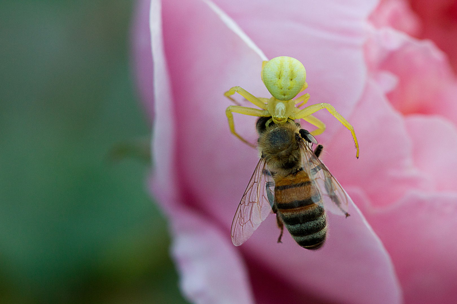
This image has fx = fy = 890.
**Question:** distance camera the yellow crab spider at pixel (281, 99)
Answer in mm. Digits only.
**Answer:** 85

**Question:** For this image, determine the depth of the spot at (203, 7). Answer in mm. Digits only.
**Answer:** 82

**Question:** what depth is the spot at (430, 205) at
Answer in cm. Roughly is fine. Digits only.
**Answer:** 8

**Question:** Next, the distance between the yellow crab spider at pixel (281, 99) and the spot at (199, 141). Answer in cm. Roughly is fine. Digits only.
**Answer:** 1

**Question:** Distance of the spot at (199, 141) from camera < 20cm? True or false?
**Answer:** True

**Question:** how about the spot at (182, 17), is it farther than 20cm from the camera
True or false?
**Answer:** False

